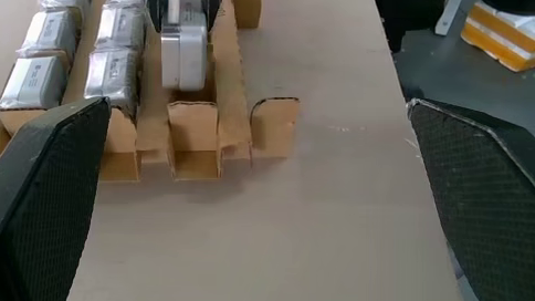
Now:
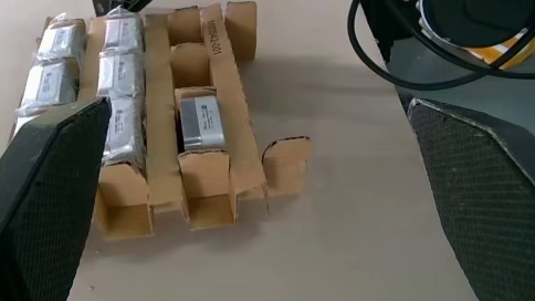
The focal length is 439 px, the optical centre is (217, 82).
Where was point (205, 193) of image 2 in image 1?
[192, 147]
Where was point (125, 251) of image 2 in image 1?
[111, 195]
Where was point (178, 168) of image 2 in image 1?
[167, 118]
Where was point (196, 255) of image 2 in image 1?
[178, 203]
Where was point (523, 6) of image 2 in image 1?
moved
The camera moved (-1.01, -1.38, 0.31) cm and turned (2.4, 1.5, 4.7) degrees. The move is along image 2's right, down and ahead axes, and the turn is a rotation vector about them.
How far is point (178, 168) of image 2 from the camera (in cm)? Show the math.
Same point in image 1: (167, 118)
Lens distortion: small
With the camera's turn undone = (167, 118) rotated by (-2.4, -1.5, -4.7) degrees = (159, 141)
Shift in y = 141 - 168 = -27 px
Pixels from centre = 141 - 82 = 59 px
Depth = (focal length * move down - pixels from centre * move ahead) / shift = (439 * (-1.38) - 59 * 0.31) / (-27) = (-605.82 - 18.29) / (-27) = -624.11 / (-27) = 23.1 cm
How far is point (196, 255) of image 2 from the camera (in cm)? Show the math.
Same point in image 1: (178, 203)
Lens distortion: small
With the camera's turn undone = (178, 203) rotated by (-2.4, -1.5, -4.7) degrees = (177, 227)
Shift in y = 227 - 255 = -28 px
Pixels from centre = 227 - 82 = 145 px
Depth = (focal length * move down - pixels from centre * move ahead) / shift = (439 * (-1.38) - 145 * 0.31) / (-28) = (-605.82 - 44.95) / (-28) = -650.77 / (-28) = 23.2 cm
